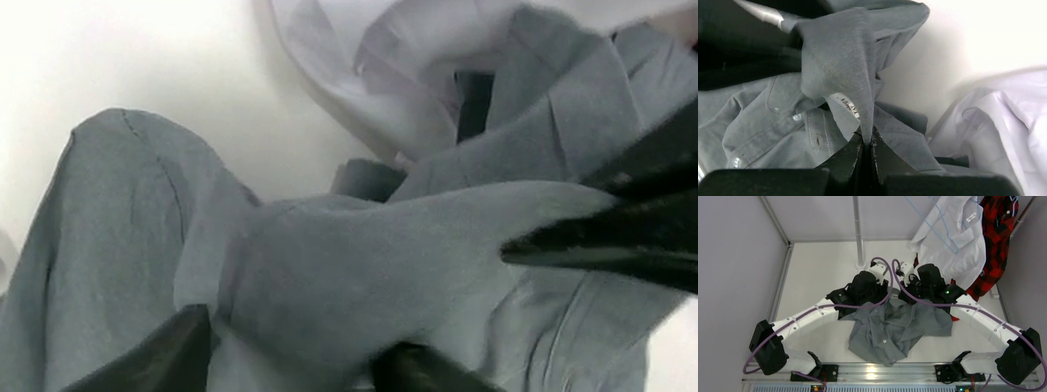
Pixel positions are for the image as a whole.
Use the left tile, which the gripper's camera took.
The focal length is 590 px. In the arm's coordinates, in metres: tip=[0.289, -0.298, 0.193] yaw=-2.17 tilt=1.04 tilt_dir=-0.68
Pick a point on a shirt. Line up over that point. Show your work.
Shirt: pixel (334, 273)
Going straight down, the gripper lands at: (284, 318)
Error right in the image ≈ 0.008 m
Error up in the image ≈ 0.009 m
Image right, in the arm's axes = (cos(yaw), sin(yaw)) = (cos(-2.17), sin(-2.17)) = (-0.564, -0.826)
Image up, in the arm's axes = (-sin(yaw), cos(yaw)) = (0.826, -0.564)
Move = error right * image right + error up * image up = 0.008 * (-0.564, -0.826) + 0.009 * (0.826, -0.564) = (0.003, -0.012) m
Goal = tip + move = (0.289, -0.298) + (0.003, -0.012) = (0.292, -0.310) m
Distance to move = sqrt(0.003^2 + (-0.012)^2) = 0.012 m
Lined up already (within 0.02 m)? 0.012 < 0.02, so yes
